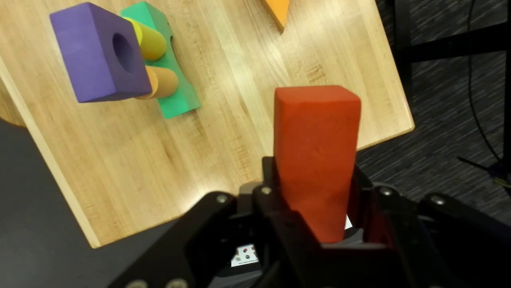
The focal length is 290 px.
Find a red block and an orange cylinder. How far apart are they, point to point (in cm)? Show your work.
Red block: at (317, 152), depth ≈ 13.6 cm
Orange cylinder: at (161, 82), depth ≈ 33.2 cm
Offset across the image ≈ 15.4 cm
Depth offset = 33.2 - 13.6 = 19.6 cm
Distance = √(offset across the image² + depth offset²) = √(15.4² + 19.6²) = 24.9 cm
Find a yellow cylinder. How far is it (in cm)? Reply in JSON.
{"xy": [151, 42], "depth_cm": 33.9}
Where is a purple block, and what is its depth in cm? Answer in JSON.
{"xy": [86, 55], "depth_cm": 24.3}
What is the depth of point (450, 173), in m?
1.417
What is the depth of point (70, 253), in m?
1.702
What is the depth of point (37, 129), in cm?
49.9
